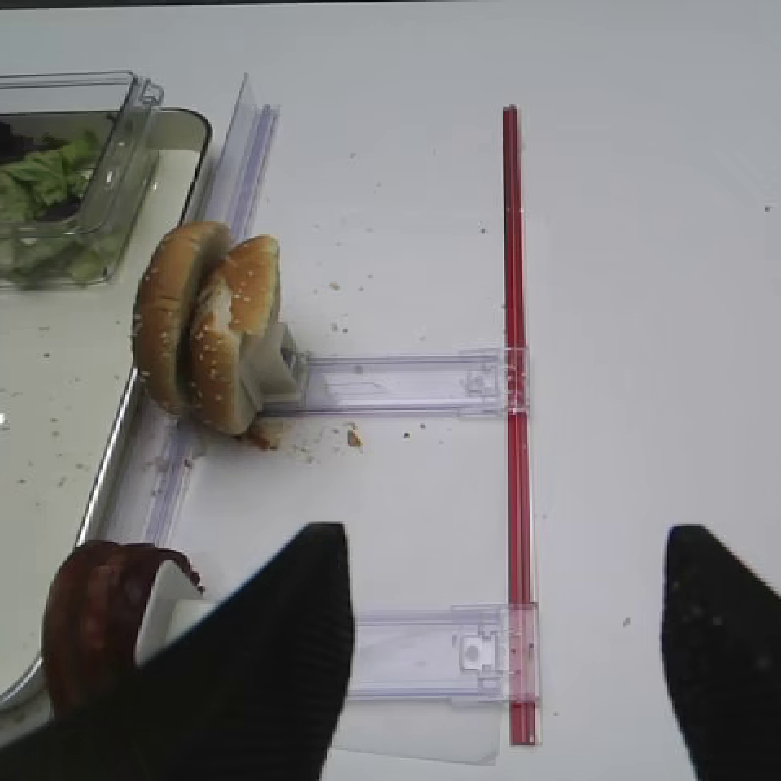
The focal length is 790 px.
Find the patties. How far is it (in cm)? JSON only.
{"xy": [98, 625], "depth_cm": 27.4}
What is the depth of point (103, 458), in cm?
35.8
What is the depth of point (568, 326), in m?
0.43
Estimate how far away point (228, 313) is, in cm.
33.1
